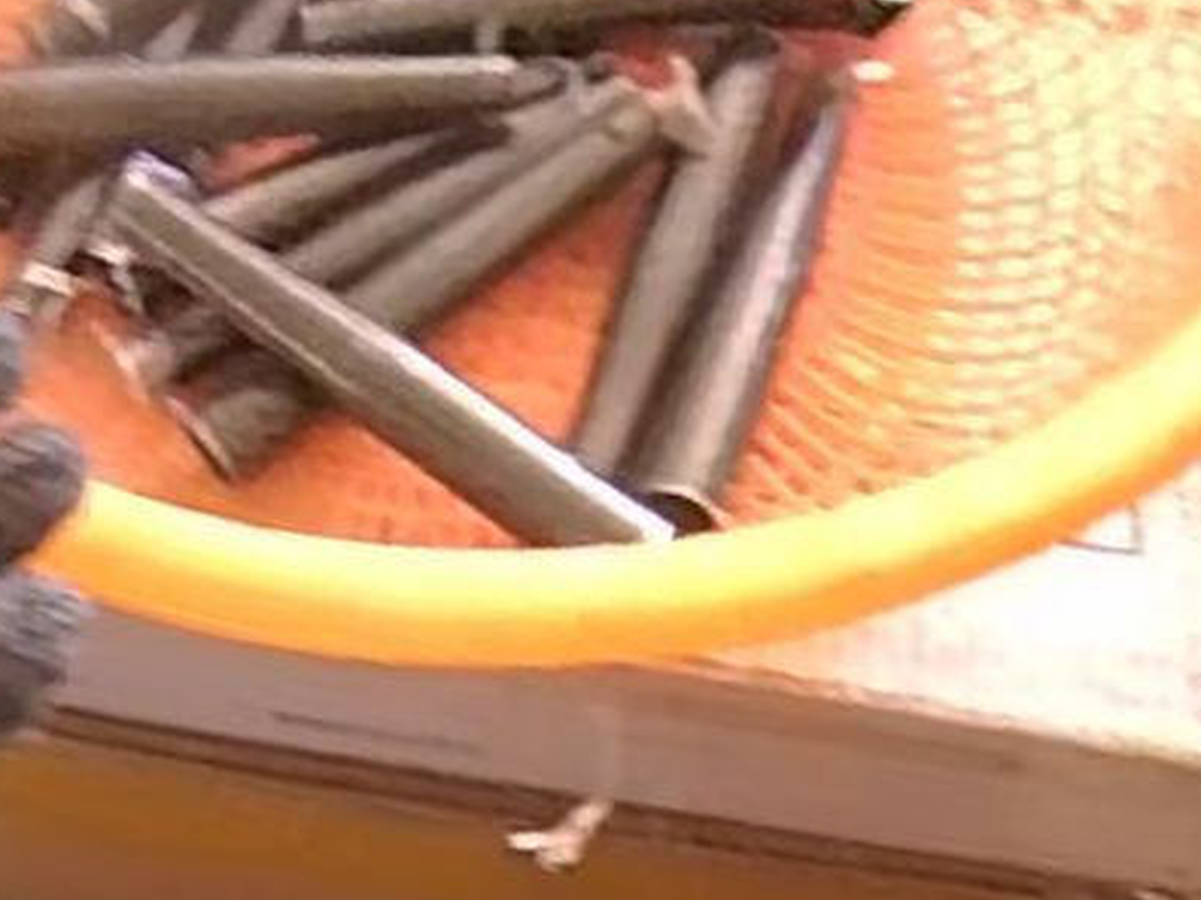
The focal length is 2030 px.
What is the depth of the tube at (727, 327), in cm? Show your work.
Edge pixels: (834, 70), (671, 523)
Physical size ≈ 12.0 cm
Size in the image = √((834 − 671)² + (523 − 70)²) = 481 px
Depth = focal length × physical size ÷ size in the image = 2030 × 12.0 ÷ 481 = 50.6 cm
